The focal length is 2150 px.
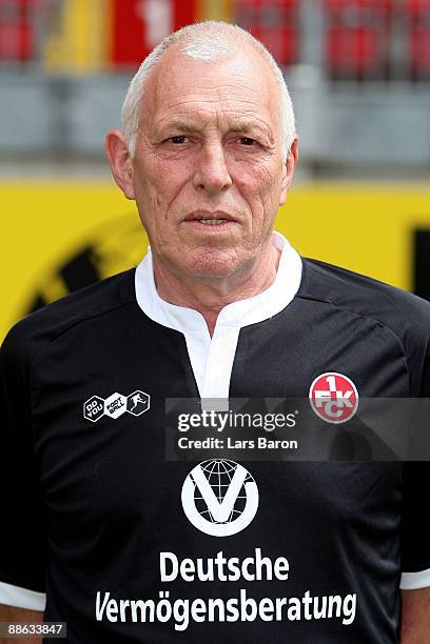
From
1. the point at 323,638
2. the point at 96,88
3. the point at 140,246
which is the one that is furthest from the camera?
the point at 96,88

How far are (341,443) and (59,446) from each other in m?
0.53

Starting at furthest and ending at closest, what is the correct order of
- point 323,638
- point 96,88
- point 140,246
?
point 96,88 > point 140,246 > point 323,638

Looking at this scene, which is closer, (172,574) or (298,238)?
(172,574)

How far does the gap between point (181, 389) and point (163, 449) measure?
0.12 metres

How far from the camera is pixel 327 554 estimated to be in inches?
150

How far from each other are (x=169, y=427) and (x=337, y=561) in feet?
1.34

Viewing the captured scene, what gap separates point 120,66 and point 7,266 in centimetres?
486

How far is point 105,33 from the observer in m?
15.3

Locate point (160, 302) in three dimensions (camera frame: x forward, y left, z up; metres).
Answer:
(4.15, 0.11, 0.04)

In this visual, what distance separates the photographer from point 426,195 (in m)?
10.2

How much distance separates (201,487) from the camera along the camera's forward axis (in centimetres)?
388

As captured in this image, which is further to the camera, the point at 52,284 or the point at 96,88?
the point at 96,88

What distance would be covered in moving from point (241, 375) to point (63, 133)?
927 cm

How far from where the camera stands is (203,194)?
3.85m

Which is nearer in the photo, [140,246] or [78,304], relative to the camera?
[78,304]

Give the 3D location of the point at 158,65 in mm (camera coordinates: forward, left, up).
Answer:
(4021, 106, 481)

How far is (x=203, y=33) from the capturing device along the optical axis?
13.3 feet

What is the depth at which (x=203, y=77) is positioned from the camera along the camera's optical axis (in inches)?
154

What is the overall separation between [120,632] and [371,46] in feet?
39.7

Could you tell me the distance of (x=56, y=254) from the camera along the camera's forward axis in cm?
1044

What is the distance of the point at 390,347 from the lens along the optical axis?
4011 millimetres

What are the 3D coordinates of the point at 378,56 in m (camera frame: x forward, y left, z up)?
(15.33, -1.17, 1.90)
